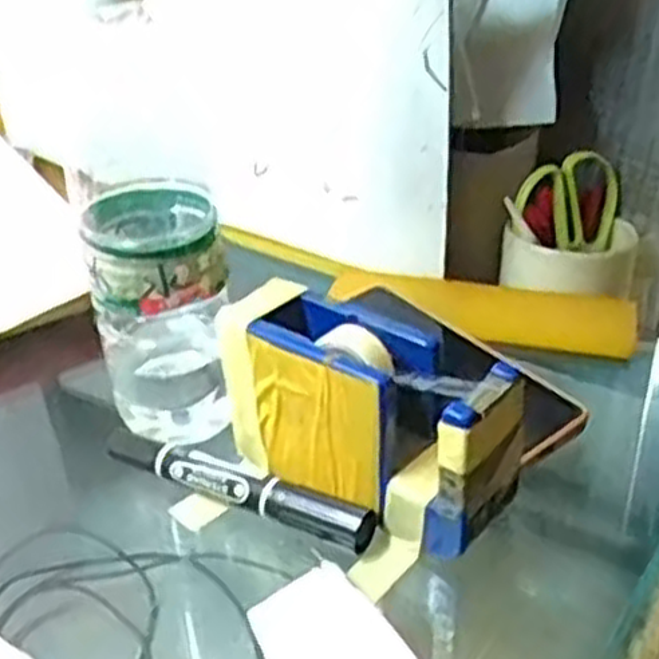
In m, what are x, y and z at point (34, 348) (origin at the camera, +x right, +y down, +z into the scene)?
(-0.177, 0.012, 0.578)

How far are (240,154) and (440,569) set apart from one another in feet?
1.151

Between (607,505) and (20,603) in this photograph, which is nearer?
(20,603)

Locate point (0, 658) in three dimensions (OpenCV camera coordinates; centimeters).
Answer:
(-12.9, 12.9, 36.8)

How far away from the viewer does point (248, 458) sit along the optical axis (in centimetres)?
45.6

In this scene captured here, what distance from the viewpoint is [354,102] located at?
571 mm

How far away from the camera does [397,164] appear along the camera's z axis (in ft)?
1.889

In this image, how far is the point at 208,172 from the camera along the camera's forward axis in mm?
676

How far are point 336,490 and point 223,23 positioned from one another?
324 mm

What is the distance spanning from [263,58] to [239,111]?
0.047 m

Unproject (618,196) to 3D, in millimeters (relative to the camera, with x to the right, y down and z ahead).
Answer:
(191, -88, 625)

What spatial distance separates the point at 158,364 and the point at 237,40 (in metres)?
0.228

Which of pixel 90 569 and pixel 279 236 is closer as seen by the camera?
pixel 90 569

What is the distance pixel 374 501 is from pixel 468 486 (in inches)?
2.04

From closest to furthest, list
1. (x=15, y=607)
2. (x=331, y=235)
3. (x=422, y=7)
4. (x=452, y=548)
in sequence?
(x=452, y=548) → (x=422, y=7) → (x=15, y=607) → (x=331, y=235)

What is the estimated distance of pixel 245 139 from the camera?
64.4 cm

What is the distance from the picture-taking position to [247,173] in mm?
659

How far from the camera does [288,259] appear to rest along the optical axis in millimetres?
661

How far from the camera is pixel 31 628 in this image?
578 mm

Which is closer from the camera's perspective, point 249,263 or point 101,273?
point 101,273

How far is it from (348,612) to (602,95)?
40.1 cm

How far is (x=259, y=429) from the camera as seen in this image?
1.447 ft

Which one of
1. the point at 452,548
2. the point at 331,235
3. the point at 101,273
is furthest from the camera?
the point at 331,235
